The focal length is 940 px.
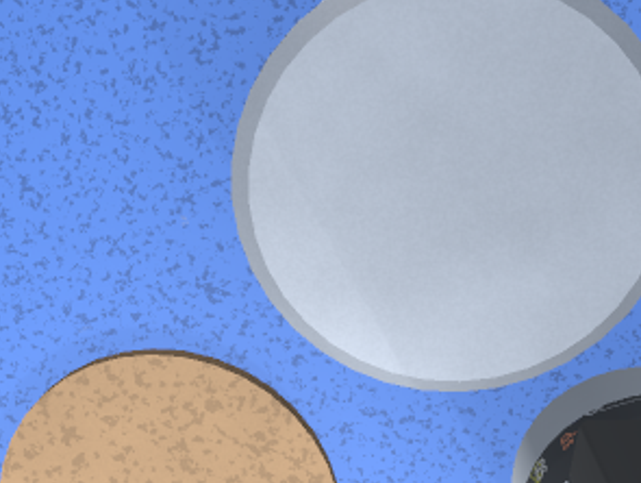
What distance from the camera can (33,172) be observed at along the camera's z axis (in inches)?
8.65

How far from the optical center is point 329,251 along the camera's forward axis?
0.184 metres

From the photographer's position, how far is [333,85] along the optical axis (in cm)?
17.6

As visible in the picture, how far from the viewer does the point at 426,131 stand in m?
0.177

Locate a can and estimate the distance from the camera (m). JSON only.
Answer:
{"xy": [457, 172], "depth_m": 0.178}

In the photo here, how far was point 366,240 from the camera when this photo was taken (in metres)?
0.183

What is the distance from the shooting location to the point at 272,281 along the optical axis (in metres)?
0.187

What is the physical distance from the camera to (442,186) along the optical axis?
0.179 meters

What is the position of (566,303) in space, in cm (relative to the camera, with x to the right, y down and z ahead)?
(4.6, 1.2, 18.3)

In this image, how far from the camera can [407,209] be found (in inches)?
7.11
